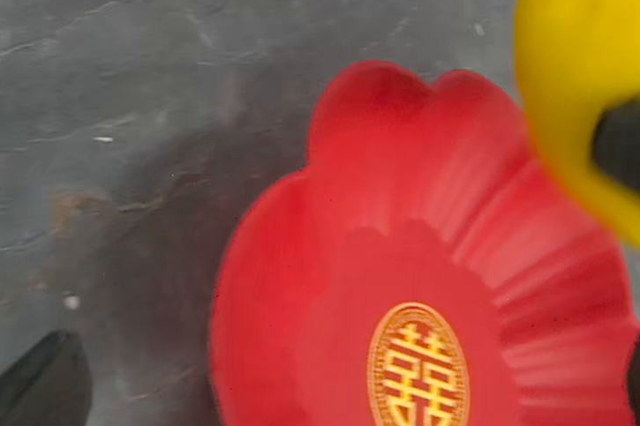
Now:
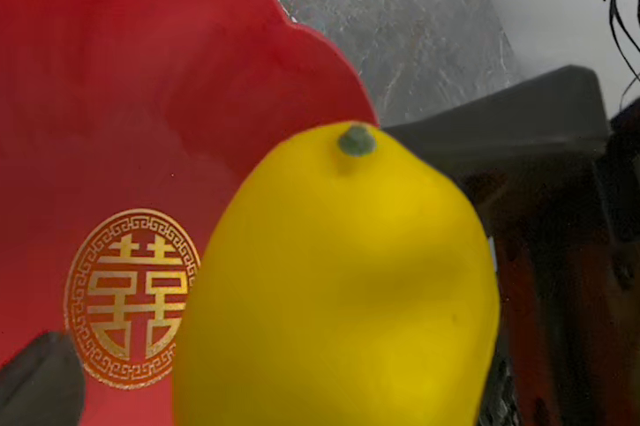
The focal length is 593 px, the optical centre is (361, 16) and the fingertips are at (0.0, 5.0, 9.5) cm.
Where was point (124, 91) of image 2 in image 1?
[412, 195]
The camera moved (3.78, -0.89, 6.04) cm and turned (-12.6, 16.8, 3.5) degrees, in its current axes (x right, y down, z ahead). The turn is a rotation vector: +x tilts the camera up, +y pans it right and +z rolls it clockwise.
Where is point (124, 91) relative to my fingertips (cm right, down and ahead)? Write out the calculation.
Match in image 1: (412, 195)
Lens distortion: small
With the camera's turn undone = (412, 195) rotated by (12.6, -16.8, -3.5) degrees = (244, 62)
Parallax in x = 244 - 124 = 120 px
Pixels from centre = 244 - 361 = -117 px
Depth = (focal length * move right - pixels from centre * move ahead) / parallax = (593 * 3.78 - (-117) * 6.04) / 120 = (2241.54 - (-706.68)) / 120 = 2948.22 / 120 = 24.6 cm
Right of the camera ~ -9.9 cm
Down from the camera ~ 2.9 cm
Offset = (right, down, depth) - fingertips = (-9.9, 2.9, 24.6) - (0.0, 5.0, 9.5) = (-9.9, -2.1, 15.1) cm
Between the fingers? no
